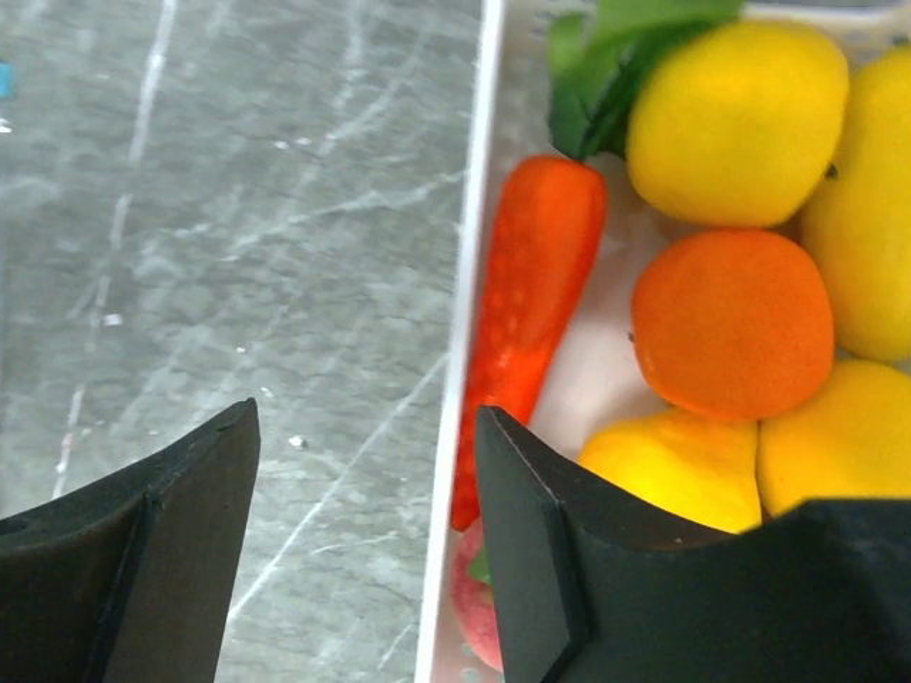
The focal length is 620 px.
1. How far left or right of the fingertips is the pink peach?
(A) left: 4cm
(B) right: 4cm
B
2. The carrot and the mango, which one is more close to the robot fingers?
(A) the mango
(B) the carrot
B
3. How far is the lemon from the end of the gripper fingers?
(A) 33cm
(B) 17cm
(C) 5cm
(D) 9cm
B
